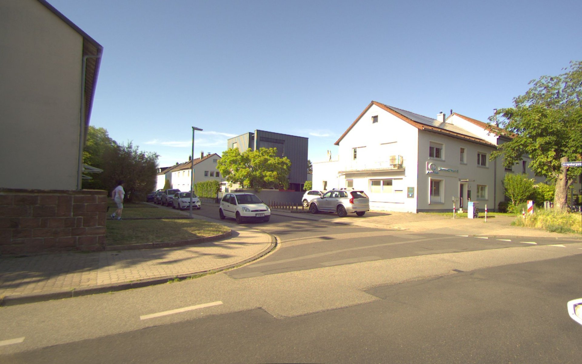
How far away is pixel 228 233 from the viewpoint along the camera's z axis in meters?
9.96

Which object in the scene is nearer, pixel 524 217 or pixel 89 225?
pixel 89 225

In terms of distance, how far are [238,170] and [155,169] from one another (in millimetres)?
8096

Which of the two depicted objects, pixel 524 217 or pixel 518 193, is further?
pixel 518 193

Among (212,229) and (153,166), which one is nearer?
(212,229)

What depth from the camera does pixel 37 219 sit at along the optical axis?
6.20 m

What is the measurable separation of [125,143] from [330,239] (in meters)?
22.2

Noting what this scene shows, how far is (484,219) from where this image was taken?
1745cm

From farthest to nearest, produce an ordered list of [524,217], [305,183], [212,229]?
[305,183]
[524,217]
[212,229]

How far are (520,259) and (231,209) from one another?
38.9 feet

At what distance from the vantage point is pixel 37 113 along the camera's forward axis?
451 inches

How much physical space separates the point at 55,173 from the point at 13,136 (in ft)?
5.82

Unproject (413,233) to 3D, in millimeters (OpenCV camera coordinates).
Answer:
(4658, 1833, 11527)

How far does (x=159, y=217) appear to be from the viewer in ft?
40.5

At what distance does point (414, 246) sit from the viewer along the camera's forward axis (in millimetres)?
8609

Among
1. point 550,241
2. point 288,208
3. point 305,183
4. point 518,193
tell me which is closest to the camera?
point 550,241

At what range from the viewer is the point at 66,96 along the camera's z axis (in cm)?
1195

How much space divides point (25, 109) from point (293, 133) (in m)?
34.2

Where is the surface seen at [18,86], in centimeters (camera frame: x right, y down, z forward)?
(-1025, -351, 1114)

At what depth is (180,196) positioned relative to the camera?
23.7m

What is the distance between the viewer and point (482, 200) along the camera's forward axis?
28102mm

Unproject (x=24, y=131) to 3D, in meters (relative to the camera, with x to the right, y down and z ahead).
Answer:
(-10.11, -1.91, 11.24)

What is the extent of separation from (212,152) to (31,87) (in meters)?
54.8
